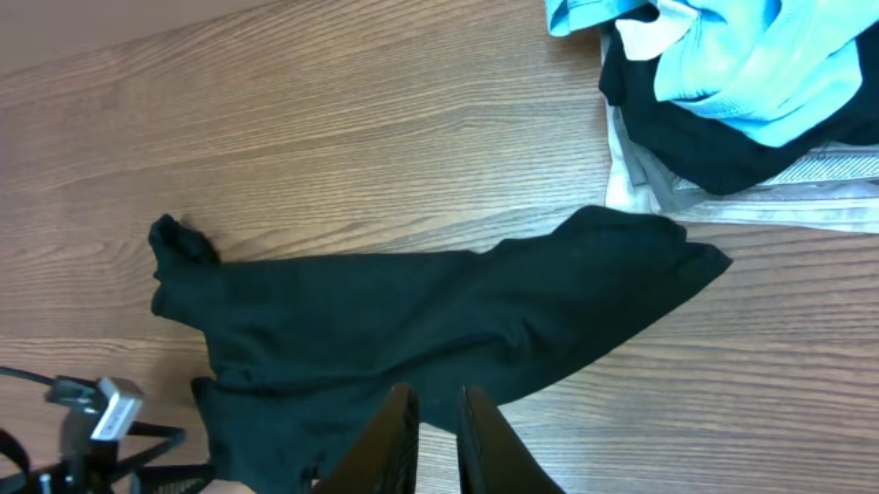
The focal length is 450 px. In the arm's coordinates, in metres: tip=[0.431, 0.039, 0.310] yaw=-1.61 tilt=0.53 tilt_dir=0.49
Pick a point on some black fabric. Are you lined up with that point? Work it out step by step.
Black fabric: at (327, 327)
Going straight down, the gripper lands at: (536, 295)
Offset right in the image ≈ -0.209 m
Offset up in the image ≈ -0.040 m
Image right, in the arm's axes = (cos(yaw), sin(yaw)) = (cos(-1.61), sin(-1.61)) = (-0.039, -0.999)
Image up, in the arm's axes = (-sin(yaw), cos(yaw)) = (0.999, -0.039)
Move = offset right · image right + offset up · image up = -0.209 · (-0.039, -0.999) + (-0.040) · (0.999, -0.039) = (-0.032, 0.210) m
Target = tip + move = (0.431, 0.039) + (-0.032, 0.210) = (0.399, 0.249) m
Length of the move = √((-0.032)² + 0.210²) = 0.212 m
Lined up (within 0.02 m)? 0.212 ≥ 0.02, so no
